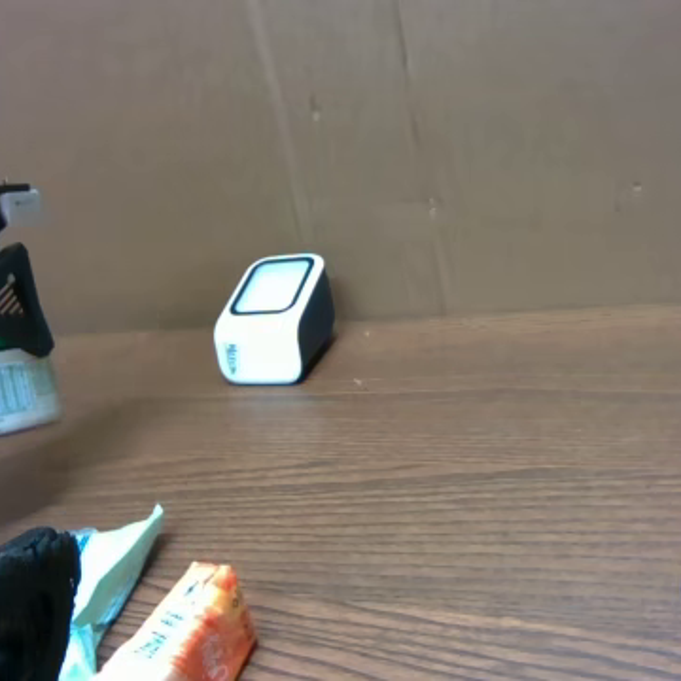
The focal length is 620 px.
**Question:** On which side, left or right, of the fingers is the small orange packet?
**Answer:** Left for the small orange packet.

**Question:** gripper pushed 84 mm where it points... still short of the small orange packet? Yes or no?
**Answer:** yes

